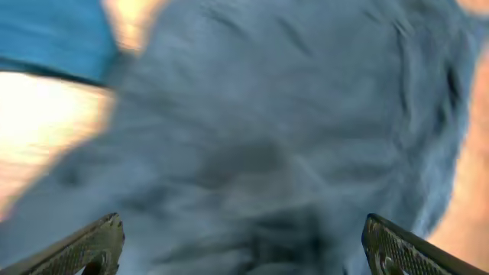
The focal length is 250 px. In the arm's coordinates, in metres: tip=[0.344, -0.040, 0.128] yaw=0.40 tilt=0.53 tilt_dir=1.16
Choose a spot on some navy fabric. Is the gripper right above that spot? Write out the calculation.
Navy fabric: pixel (58, 44)
Where the gripper would land: (182, 161)
Offset right in the image ≈ -0.083 m
Offset up in the image ≈ 0.088 m
Image right, in the arm's axes = (cos(yaw), sin(yaw)) = (cos(0.40), sin(0.40)) = (0.921, 0.389)
Image up, in the arm's axes = (-sin(yaw), cos(yaw)) = (-0.389, 0.921)
Move = offset right * image right + offset up * image up = -0.083 * (0.921, 0.389) + 0.088 * (-0.389, 0.921) = (-0.111, 0.049) m
Goal = tip + move = (0.344, -0.040) + (-0.111, 0.049) = (0.233, 0.009) m
Length of the move = sqrt((-0.111)^2 + 0.049^2) = 0.121 m
Lined up (within 0.02 m)? 0.121 >= 0.02, so no
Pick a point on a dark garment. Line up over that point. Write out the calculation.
Dark garment: pixel (286, 131)
Where the gripper would land: (182, 161)
Offset right in the image ≈ 0.110 m
Offset up in the image ≈ 0.025 m
Image right, in the arm's axes = (cos(yaw), sin(yaw)) = (cos(0.40), sin(0.40)) = (0.921, 0.389)
Image up, in the arm's axes = (-sin(yaw), cos(yaw)) = (-0.389, 0.921)
Move = offset right * image right + offset up * image up = 0.110 * (0.921, 0.389) + 0.025 * (-0.389, 0.921) = (0.092, 0.066) m
Goal = tip + move = (0.344, -0.040) + (0.092, 0.066) = (0.436, 0.026) m
Length of the move = sqrt(0.092^2 + 0.066^2) = 0.113 m
Lined up before the move (within 0.02 m)? 0.113 >= 0.02, so no
